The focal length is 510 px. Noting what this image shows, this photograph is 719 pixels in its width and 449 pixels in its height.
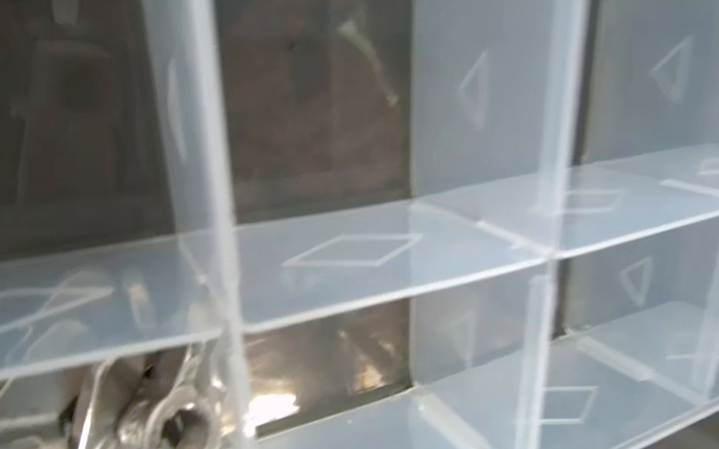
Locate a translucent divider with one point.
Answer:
(191,91)

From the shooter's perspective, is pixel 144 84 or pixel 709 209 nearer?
pixel 144 84

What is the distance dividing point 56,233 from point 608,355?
187 mm

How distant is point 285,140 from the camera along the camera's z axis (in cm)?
13.8

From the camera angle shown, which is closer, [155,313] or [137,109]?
[155,313]

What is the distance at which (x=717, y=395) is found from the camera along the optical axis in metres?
0.171

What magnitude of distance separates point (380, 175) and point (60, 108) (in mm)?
86

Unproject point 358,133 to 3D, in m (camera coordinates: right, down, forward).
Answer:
(-0.001, -0.024, 0.149)

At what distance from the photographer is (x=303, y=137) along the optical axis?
0.462ft

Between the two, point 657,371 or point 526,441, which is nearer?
point 526,441

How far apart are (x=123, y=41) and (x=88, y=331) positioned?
66 millimetres

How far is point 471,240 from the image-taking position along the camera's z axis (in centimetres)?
12.4

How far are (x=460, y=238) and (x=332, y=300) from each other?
4.5 centimetres

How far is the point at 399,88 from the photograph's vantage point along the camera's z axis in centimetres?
15.2

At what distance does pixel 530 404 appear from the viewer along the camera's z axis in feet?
0.416

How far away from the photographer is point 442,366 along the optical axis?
159 mm

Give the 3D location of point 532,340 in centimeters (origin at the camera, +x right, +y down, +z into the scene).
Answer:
(4.1, 2.6, 12.4)

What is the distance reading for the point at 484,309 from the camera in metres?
0.138
